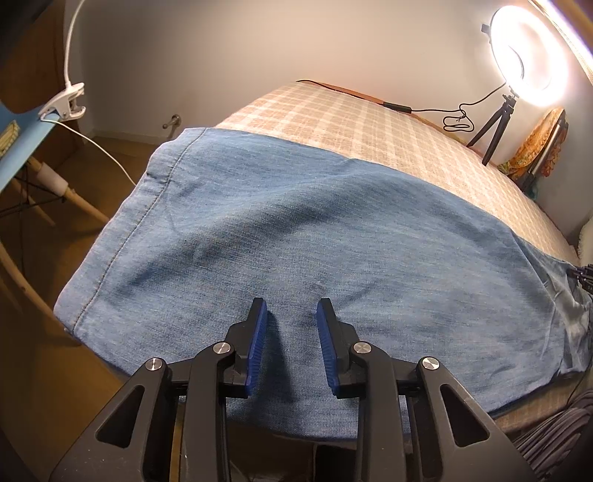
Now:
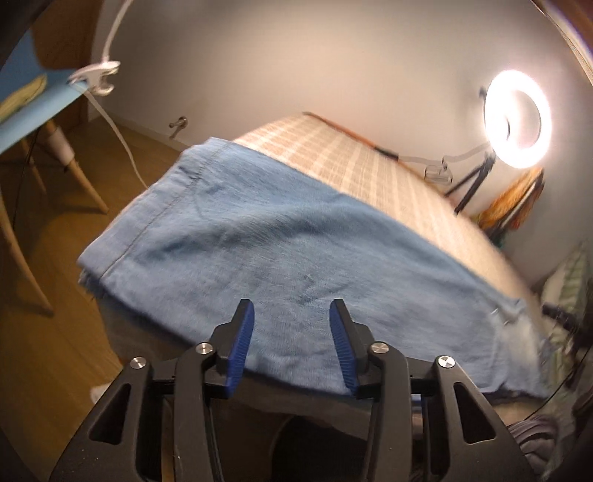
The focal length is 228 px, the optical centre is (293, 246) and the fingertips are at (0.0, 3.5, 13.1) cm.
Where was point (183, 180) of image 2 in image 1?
[152, 187]
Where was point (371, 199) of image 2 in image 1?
[390, 160]
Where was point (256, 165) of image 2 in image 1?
[239, 147]
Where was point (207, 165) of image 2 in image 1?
[177, 162]
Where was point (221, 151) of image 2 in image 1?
[195, 142]
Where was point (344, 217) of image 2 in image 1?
[358, 190]
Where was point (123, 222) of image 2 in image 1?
[92, 256]
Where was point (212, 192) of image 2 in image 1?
[186, 193]
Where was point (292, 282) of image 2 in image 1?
[296, 298]
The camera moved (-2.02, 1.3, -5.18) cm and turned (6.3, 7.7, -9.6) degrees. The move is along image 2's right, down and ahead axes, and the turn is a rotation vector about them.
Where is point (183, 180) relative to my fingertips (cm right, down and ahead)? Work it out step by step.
In image 1: (152, 187)
Lens distortion: too large to triangulate
Estimated depth ≈ 19.8 cm
Right of the camera ≈ -10.8 cm
Down from the camera ≈ -6.5 cm
From the fingertips = (right, down, depth) - fingertips = (-10.8, -6.5, 19.8) - (0.0, 3.5, 13.1) = (-10.8, -10.0, 6.7) cm
Between the fingers? no
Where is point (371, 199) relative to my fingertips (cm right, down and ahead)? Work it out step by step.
In image 1: (390, 160)
Lens distortion: too large to triangulate
Estimated depth ≈ 32.0 cm
Right of the camera ≈ 11.6 cm
Down from the camera ≈ -6.9 cm
From the fingertips = (right, down, depth) - fingertips = (11.6, -6.9, 32.0) - (0.0, 3.5, 13.1) = (11.6, -10.4, 18.9) cm
Between the fingers? no
